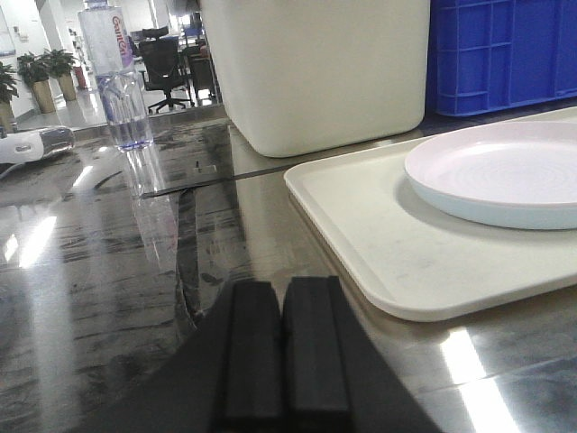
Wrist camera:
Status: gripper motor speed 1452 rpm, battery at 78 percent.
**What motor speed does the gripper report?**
1452 rpm

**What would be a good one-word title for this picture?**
Countertop

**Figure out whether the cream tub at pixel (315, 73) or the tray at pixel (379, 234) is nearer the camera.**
the tray

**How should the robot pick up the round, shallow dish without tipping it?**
Grip it gently by the rim and keep it level as it lifts.

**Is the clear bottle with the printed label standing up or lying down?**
Standing upright

